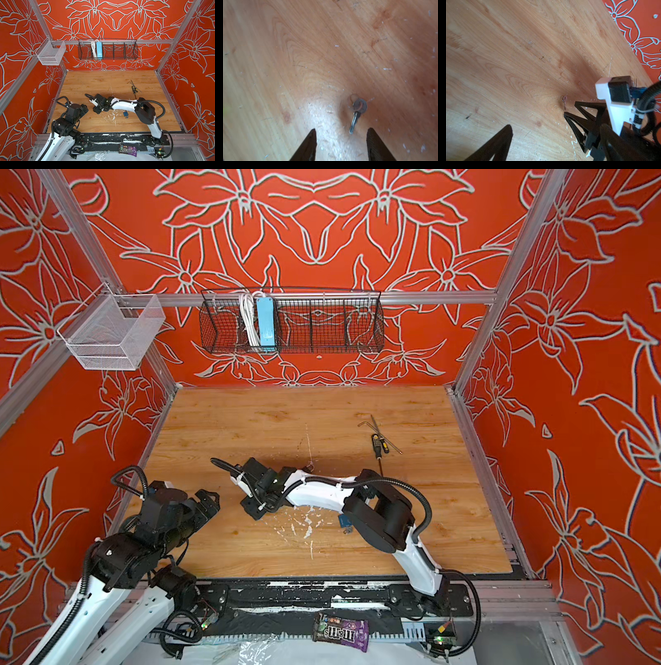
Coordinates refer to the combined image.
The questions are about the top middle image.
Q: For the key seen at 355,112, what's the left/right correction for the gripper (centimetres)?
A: Right: 1.7 centimetres
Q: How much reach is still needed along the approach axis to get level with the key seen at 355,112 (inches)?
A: Approx. 1.3 inches
